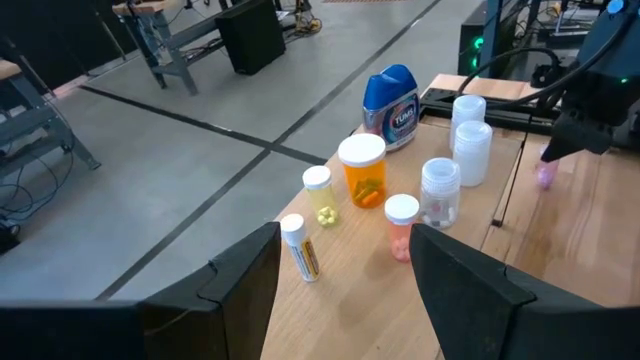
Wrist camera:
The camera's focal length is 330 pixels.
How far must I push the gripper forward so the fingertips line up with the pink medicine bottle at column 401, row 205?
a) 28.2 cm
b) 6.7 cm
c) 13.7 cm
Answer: c)
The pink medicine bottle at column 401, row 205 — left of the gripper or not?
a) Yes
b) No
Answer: b)
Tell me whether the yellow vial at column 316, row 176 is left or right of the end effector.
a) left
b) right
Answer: a)
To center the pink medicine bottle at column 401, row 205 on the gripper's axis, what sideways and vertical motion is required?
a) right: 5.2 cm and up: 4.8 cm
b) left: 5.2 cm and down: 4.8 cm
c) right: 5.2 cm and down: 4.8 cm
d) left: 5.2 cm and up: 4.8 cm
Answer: c)
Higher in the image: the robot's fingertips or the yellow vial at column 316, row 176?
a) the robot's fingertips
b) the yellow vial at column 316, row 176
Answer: b)
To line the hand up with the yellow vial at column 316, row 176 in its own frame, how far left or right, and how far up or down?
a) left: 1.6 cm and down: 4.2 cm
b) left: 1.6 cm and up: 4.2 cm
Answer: a)
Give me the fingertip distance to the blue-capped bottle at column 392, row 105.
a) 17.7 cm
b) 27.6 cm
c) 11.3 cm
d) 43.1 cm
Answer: b)
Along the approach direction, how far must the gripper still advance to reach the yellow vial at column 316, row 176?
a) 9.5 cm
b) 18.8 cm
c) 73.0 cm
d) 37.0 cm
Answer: b)
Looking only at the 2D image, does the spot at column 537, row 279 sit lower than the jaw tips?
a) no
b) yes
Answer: b)
